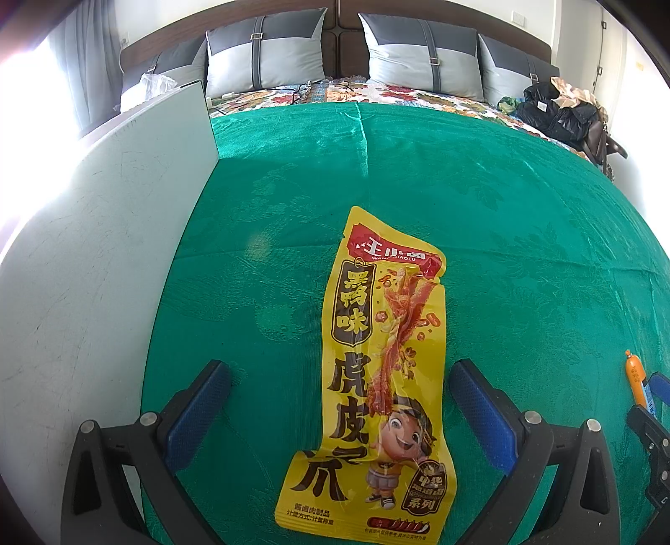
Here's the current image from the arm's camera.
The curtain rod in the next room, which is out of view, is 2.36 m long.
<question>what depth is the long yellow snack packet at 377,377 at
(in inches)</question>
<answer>around 3.9 inches</answer>
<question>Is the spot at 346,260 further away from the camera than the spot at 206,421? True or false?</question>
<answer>true</answer>
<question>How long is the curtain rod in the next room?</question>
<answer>The curtain rod in the next room is 2.36 m long.</answer>
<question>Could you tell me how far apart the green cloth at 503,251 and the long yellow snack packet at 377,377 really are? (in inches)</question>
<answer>around 5.2 inches</answer>
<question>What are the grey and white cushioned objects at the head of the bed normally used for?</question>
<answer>Resting your head on</answer>
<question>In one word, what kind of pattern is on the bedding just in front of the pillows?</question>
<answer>Floral</answer>
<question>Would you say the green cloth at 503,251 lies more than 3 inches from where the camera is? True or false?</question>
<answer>true</answer>
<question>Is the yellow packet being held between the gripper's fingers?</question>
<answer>No, it's lying between them.</answer>
